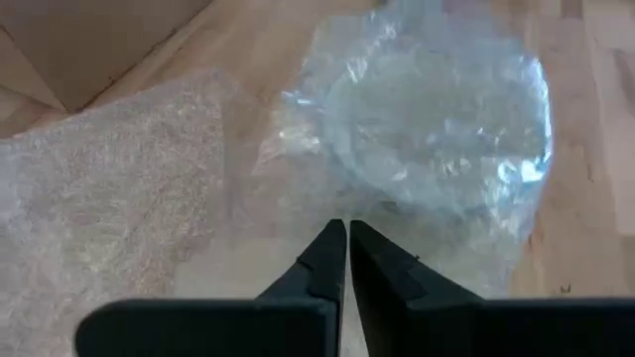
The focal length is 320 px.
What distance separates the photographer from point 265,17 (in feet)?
1.216

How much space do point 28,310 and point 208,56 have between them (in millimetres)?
259

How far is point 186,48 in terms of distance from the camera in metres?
0.341

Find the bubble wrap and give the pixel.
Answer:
(347, 212)

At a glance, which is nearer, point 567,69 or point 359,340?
point 359,340

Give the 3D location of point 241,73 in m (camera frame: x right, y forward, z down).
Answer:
(-0.077, 0.314, -0.106)

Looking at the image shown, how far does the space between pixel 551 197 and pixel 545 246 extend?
4.0 cm

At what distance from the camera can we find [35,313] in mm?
194

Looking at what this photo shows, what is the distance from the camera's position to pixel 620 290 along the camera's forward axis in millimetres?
190

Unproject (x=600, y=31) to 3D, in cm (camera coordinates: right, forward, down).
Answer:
(29.4, 33.3, -15.8)

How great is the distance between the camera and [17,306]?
197 millimetres

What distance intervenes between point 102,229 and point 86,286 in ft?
0.131

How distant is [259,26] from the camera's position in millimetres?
360

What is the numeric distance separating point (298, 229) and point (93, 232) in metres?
0.144

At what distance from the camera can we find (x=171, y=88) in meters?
0.306

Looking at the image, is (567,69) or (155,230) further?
(567,69)

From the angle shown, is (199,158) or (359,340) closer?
(359,340)

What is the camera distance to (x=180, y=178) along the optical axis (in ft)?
0.809
